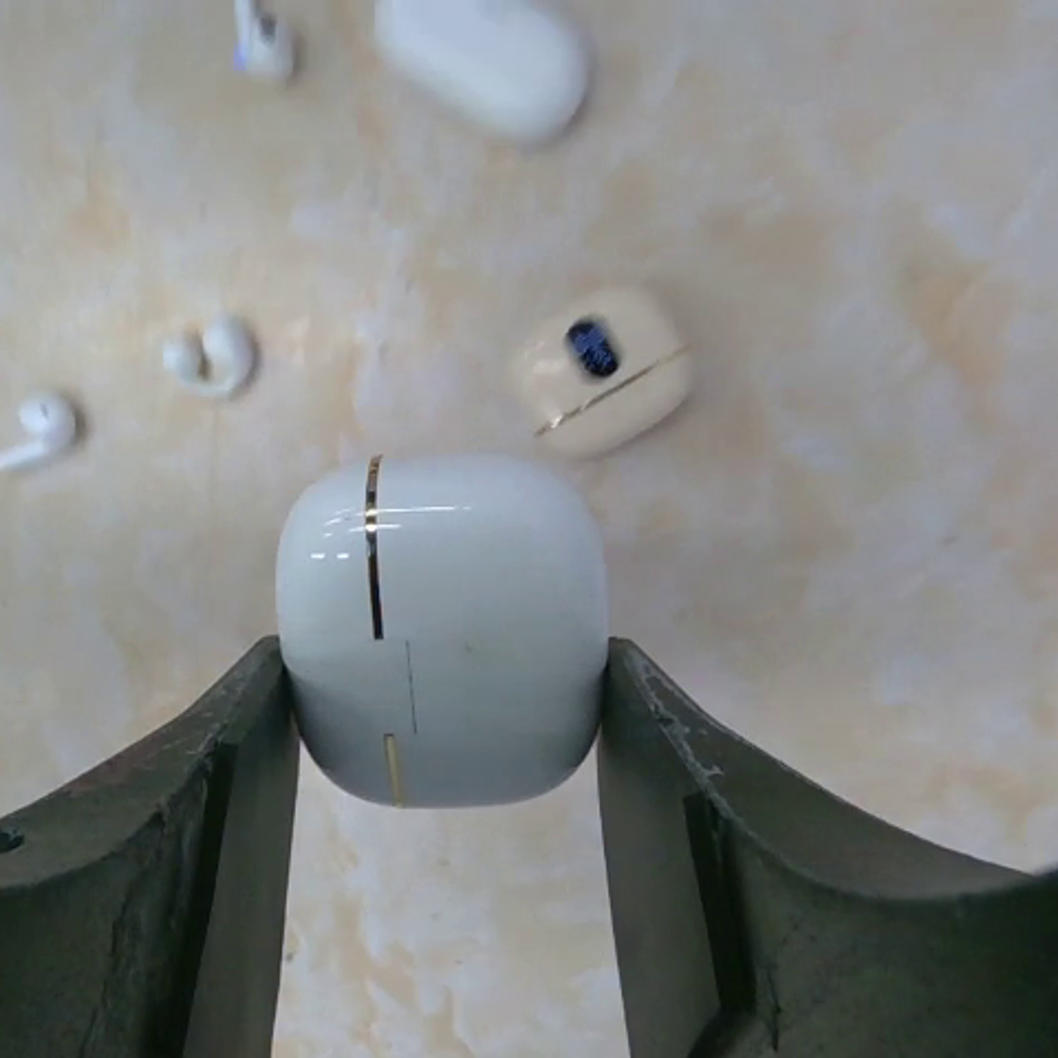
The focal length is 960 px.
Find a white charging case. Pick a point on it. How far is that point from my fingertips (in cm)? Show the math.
Where the fingertips would meet: pixel (455, 667), depth ≈ 14.9 cm
White charging case: pixel (444, 605), depth ≈ 12.1 cm
Ahead = object depth - fingertip depth = 12.1 - 14.9 = -2.8 cm
Right of the fingertips ≈ -0.1 cm
Down from the fingertips ≈ -1.2 cm
Distance = √(ahead² + right² + down²) = √((-2.8)² + (-0.1)² + (-1.2)²) = 3.0 cm
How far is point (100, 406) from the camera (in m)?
0.308
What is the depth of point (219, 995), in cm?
8.9
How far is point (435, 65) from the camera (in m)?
0.278
